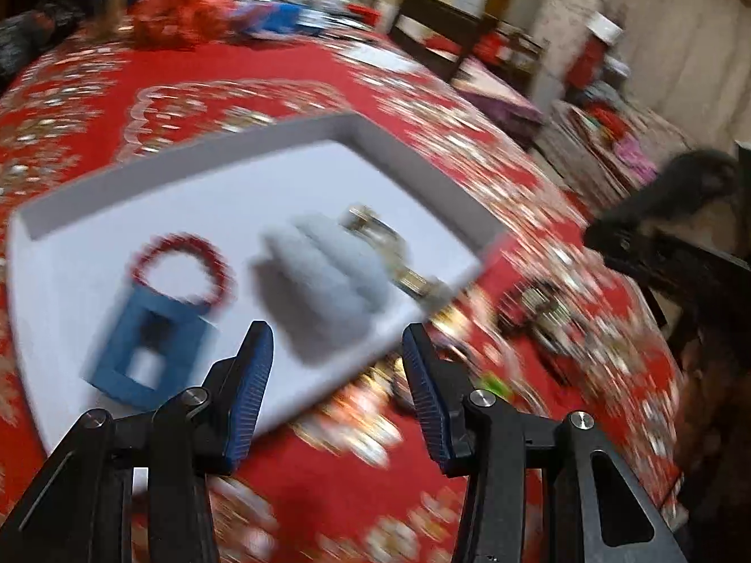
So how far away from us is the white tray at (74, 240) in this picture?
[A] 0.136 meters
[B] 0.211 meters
B
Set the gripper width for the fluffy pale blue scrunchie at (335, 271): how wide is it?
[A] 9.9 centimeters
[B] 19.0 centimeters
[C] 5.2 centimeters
C
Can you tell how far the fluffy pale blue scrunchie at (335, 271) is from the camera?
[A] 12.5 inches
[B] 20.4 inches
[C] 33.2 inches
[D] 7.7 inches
D
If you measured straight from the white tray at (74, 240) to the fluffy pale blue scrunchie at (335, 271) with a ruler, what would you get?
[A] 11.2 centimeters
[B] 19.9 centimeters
B
